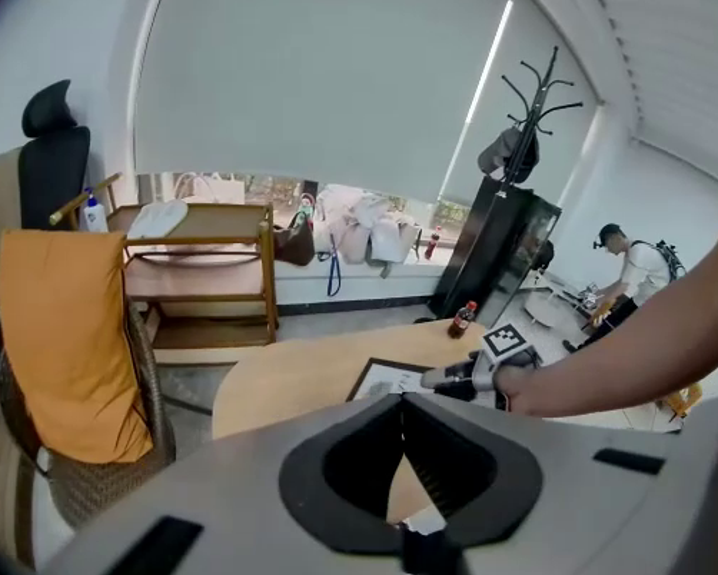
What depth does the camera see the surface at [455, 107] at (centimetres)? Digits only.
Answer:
96.6
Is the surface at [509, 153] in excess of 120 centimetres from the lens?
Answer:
no
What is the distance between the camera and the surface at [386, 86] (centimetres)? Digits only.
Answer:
84.1
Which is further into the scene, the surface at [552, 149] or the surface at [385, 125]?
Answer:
surface at [552, 149]
